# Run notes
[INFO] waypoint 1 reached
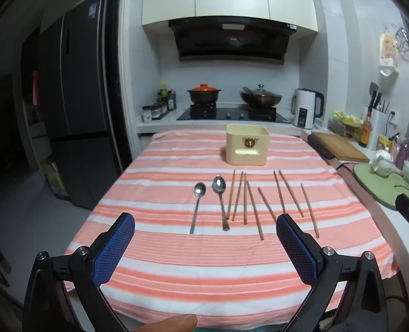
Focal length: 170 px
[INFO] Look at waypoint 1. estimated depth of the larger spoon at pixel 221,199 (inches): 18.3
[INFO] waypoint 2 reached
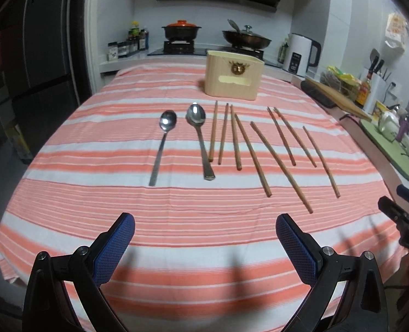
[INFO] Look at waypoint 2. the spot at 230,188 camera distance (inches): 8.9
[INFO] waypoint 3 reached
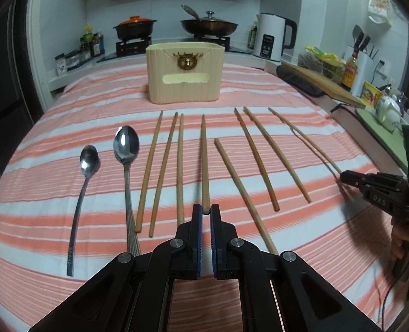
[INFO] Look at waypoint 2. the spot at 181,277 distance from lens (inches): 5.4
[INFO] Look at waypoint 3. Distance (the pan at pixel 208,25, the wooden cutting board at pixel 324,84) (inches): 23.7
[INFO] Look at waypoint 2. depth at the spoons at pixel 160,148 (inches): 10.8
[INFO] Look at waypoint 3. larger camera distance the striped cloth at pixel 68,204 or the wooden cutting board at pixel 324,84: wooden cutting board
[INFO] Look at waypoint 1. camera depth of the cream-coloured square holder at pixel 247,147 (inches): 23.3
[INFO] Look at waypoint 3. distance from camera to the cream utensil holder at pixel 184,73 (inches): 11.7
